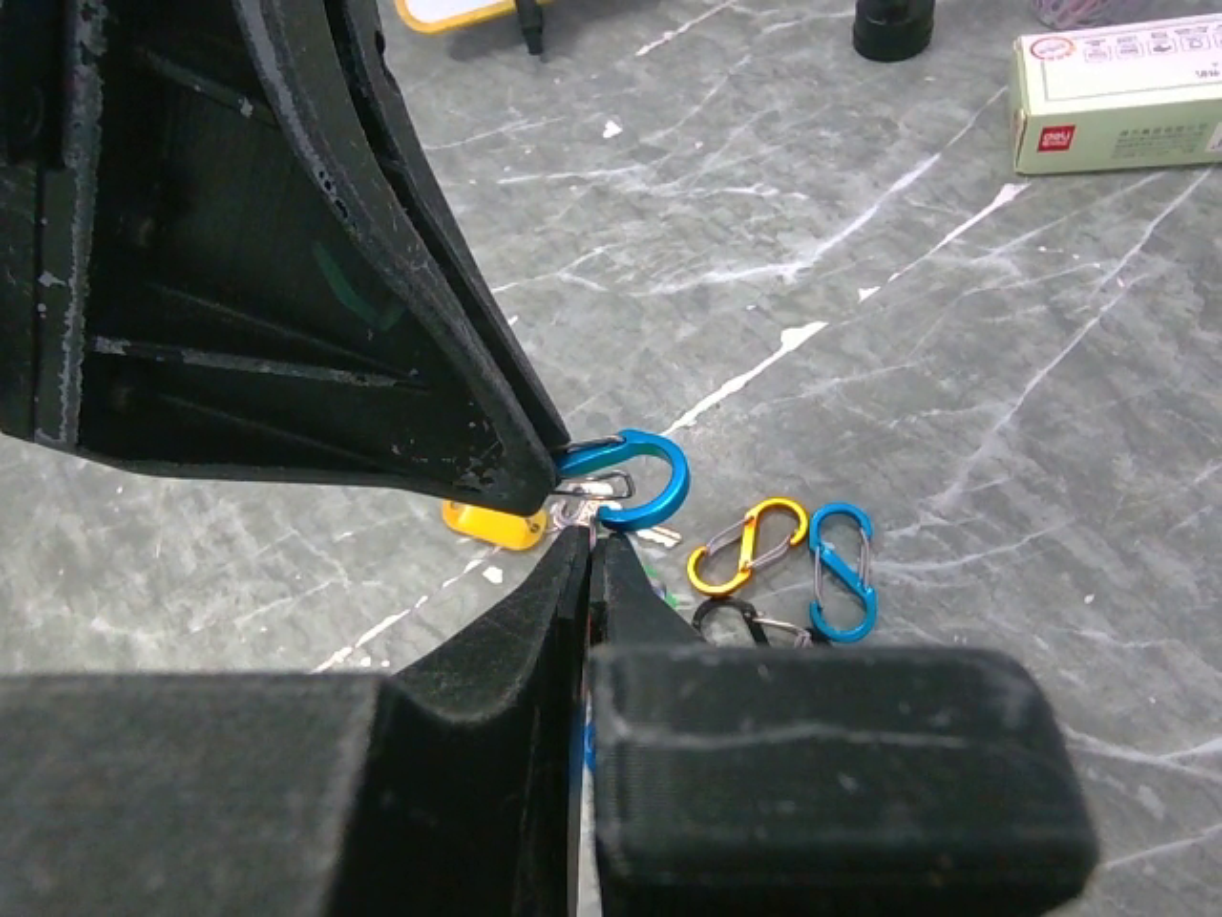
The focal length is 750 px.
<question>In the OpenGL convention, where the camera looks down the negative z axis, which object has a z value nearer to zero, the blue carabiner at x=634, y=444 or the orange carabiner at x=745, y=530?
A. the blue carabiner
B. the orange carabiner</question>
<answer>A. the blue carabiner</answer>
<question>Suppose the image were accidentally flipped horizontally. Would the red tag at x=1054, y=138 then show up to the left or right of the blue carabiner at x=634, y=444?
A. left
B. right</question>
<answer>A. left</answer>
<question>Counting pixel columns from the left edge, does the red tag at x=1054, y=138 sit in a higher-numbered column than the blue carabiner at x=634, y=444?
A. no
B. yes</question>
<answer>B. yes</answer>
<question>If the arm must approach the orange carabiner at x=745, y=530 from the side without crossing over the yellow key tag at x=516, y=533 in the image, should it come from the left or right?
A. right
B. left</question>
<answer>A. right</answer>
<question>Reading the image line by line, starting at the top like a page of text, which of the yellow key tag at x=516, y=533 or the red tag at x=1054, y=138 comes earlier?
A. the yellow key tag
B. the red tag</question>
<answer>B. the red tag</answer>
